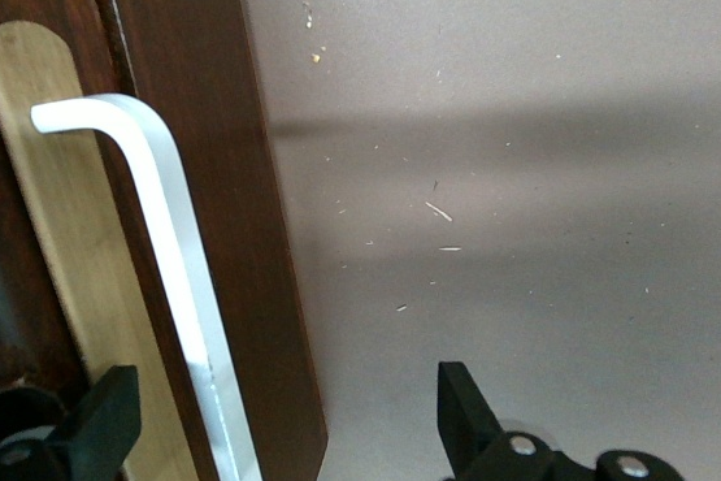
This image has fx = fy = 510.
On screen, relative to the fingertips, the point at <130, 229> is higher.
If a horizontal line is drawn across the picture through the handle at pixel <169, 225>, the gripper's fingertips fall below it.
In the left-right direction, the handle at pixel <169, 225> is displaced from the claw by 3 cm left.
